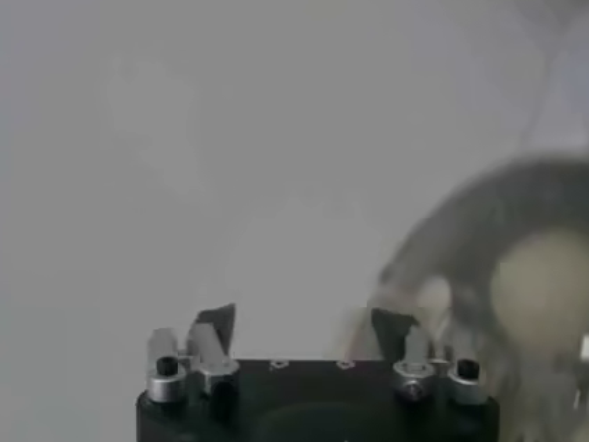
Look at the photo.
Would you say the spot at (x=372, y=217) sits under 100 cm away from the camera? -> Yes
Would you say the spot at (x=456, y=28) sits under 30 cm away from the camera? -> No
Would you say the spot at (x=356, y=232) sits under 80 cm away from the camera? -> Yes
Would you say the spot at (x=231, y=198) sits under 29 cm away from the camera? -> No
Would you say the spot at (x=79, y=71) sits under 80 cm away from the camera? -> Yes
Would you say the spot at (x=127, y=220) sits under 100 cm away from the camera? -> Yes
